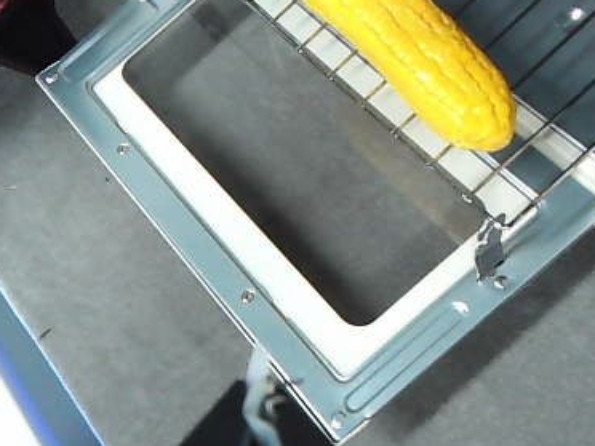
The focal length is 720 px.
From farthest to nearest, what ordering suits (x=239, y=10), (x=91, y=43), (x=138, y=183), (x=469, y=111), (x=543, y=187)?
(x=239, y=10) → (x=91, y=43) → (x=138, y=183) → (x=543, y=187) → (x=469, y=111)

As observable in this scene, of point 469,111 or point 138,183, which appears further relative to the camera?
point 138,183

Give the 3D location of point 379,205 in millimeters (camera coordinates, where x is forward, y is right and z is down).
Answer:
(408, 46, -10)

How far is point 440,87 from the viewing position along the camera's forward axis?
30.6 centimetres

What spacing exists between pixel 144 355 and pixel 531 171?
231 mm

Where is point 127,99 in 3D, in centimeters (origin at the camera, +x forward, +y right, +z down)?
(42.7, -10.1, -7.3)

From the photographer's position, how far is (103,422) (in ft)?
1.32

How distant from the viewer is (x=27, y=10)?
1.401 ft

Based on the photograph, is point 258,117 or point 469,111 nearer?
point 469,111

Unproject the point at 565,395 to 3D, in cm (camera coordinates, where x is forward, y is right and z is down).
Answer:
(35.0, 12.8, 8.3)

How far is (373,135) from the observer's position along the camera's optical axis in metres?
0.42

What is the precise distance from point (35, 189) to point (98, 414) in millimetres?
160

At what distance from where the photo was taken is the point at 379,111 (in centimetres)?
39.9

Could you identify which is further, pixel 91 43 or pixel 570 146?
pixel 91 43

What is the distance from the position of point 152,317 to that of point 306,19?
19.5 centimetres

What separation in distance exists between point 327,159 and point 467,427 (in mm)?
169

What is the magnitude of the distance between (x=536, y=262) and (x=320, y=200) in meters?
0.13

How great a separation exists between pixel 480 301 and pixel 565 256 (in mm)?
65

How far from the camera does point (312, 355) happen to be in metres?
0.34

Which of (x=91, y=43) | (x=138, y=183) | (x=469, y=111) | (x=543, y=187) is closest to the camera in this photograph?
(x=469, y=111)

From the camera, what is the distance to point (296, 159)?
0.43m

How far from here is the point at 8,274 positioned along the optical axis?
1.487ft

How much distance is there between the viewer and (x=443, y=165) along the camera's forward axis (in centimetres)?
37.5
